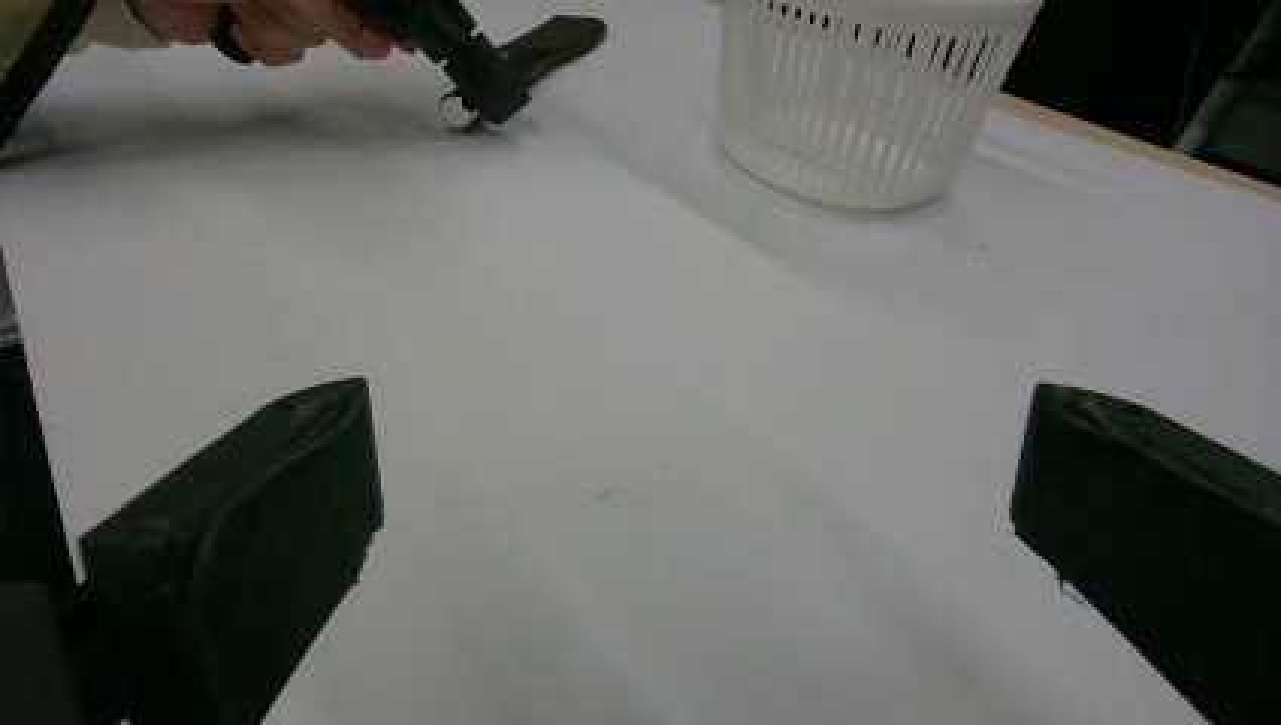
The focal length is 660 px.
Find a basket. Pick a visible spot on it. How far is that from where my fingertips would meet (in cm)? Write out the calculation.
Where the fingertips would meet: pixel (691, 400), depth ≈ 11.2 cm
Basket: pixel (859, 80), depth ≈ 27.2 cm
Ahead = object depth - fingertip depth = 27.2 - 11.2 = 16.0 cm
Right of the fingertips ≈ 8.3 cm
Down from the fingertips ≈ -12.4 cm
Total distance = √(ahead² + right² + down²) = √(16.0² + 8.3² + (-12.4)²) = 21.9 cm
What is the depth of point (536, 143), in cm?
35.7
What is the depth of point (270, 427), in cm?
7.2
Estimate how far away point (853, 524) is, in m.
0.183
